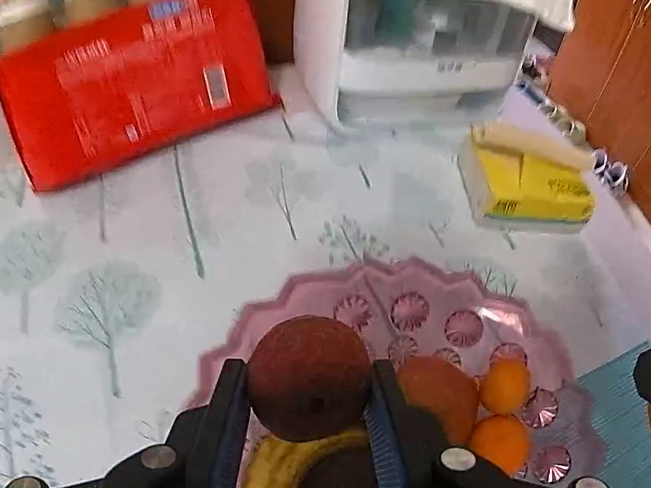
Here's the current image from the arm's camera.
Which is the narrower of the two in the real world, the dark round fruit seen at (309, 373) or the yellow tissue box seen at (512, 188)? The dark round fruit
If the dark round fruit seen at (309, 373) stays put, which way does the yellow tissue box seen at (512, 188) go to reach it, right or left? Left
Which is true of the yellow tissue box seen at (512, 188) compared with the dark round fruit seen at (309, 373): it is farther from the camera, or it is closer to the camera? Farther
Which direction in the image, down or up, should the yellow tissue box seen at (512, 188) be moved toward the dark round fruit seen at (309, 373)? Down
